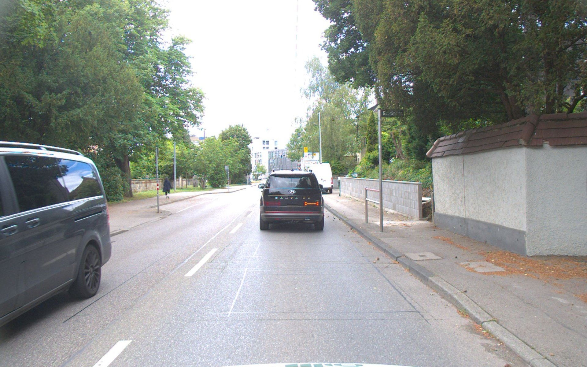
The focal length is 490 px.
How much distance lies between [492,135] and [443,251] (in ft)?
8.73

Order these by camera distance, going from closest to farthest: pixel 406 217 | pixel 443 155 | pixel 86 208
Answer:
pixel 86 208
pixel 443 155
pixel 406 217

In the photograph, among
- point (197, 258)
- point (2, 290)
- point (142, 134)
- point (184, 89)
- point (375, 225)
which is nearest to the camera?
point (2, 290)

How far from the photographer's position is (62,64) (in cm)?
2044

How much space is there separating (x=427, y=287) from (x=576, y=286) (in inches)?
69.2

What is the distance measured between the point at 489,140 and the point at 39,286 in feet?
26.8

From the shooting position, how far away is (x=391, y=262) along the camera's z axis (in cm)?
850

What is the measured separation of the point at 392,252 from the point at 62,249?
6009 mm

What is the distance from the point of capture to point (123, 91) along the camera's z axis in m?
22.9

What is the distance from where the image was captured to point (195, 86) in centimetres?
4123

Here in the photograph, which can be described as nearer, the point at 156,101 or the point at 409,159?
the point at 409,159

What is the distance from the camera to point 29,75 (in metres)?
19.4

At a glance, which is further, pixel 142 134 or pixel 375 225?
pixel 142 134

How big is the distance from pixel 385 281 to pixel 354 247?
347cm

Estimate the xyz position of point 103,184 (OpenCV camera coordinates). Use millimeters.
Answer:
(-2834, 51, 7193)

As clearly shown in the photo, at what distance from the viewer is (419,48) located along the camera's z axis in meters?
7.86

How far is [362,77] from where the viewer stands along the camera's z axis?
18.7 meters

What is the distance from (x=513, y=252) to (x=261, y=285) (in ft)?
14.7

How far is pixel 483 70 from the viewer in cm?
942

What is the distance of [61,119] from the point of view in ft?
66.2

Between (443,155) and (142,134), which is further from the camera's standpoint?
(142,134)

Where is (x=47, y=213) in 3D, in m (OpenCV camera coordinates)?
(-2.70, 0.34, 5.31)

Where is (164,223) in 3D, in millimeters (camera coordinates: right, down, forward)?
(-4617, 1396, 16999)
